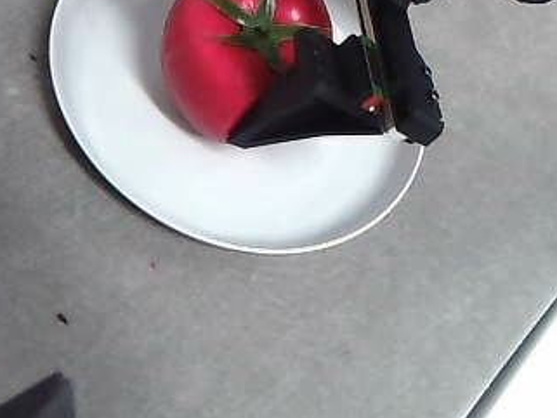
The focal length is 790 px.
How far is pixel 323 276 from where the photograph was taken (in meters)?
0.370

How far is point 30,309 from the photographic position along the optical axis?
1.054ft

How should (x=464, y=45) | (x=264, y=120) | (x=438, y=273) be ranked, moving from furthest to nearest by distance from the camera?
1. (x=464, y=45)
2. (x=438, y=273)
3. (x=264, y=120)

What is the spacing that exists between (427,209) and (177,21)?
0.158m

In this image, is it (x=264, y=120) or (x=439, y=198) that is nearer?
(x=264, y=120)

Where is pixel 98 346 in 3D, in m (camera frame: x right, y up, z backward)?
(-0.072, -0.055, -0.324)

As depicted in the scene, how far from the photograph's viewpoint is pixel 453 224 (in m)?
0.407

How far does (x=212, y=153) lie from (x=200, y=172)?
12 mm

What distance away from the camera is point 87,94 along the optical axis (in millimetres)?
361

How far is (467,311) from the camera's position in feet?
1.274

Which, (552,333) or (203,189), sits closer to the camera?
(203,189)

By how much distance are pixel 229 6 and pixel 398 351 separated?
0.571ft

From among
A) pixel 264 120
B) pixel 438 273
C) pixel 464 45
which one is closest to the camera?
pixel 264 120

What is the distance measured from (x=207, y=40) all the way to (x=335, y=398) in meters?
0.166

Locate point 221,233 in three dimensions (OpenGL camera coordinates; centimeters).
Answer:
(-2.6, -1.1, -35.6)

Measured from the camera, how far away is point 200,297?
346mm

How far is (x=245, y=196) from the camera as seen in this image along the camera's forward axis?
14.52 inches

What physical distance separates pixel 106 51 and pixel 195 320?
0.134m

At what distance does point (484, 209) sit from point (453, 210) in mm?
20

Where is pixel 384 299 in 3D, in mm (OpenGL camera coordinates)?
(51, -43, -376)

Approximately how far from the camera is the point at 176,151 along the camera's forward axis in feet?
1.201

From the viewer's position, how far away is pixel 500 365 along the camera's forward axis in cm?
38.2

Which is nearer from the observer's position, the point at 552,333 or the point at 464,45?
the point at 552,333
